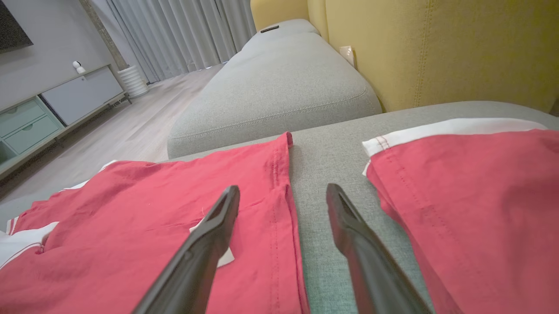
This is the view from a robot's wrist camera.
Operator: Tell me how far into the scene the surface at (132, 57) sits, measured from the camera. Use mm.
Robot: 3309 millimeters
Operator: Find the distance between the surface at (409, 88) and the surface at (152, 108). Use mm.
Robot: 2475 millimeters
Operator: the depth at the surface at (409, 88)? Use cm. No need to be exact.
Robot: 41 centimeters
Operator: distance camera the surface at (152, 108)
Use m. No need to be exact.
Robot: 2.23 meters
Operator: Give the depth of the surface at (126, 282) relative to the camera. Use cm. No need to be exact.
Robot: 17 centimeters
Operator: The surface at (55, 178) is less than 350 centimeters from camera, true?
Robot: Yes
